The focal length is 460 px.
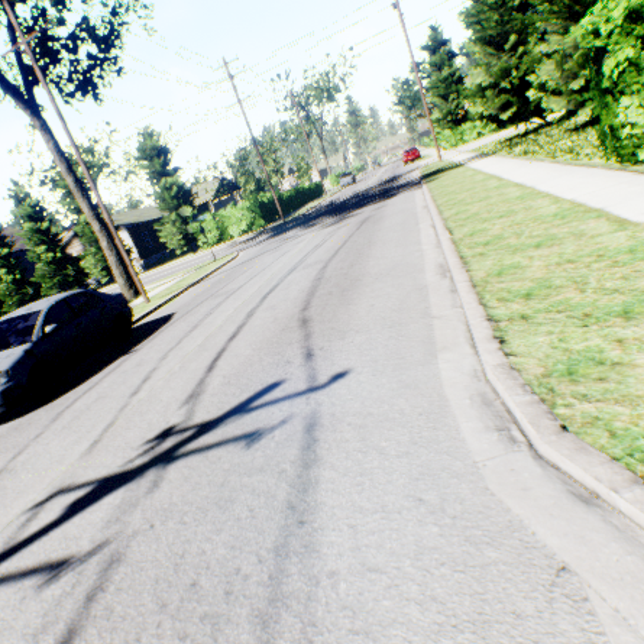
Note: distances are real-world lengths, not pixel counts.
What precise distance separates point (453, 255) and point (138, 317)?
986 centimetres

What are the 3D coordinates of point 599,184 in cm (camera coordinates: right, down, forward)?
(471, -235, 833)

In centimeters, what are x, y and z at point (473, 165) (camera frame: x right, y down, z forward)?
(645, -673, 2055)

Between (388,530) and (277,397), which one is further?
(277,397)

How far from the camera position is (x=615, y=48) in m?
7.95

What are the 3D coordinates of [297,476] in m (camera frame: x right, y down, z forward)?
(-0.19, 1.11, 3.32)

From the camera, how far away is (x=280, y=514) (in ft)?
9.73

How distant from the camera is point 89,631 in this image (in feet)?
8.26

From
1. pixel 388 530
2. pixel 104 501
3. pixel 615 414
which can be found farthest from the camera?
pixel 104 501

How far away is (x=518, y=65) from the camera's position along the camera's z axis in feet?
83.4

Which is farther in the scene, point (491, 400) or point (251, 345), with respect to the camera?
point (251, 345)

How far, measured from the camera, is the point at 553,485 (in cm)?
247

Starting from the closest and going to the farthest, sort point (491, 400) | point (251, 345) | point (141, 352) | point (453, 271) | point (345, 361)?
point (491, 400) < point (345, 361) < point (453, 271) < point (251, 345) < point (141, 352)

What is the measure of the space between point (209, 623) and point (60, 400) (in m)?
6.89

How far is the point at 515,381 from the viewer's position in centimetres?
335

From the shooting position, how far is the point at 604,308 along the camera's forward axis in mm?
3936

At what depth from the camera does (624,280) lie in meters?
4.32

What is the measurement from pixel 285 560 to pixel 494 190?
11.3 metres

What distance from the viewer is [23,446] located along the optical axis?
611cm

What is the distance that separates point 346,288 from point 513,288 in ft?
11.4

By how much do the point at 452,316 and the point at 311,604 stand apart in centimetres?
365

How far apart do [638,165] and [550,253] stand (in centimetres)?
510
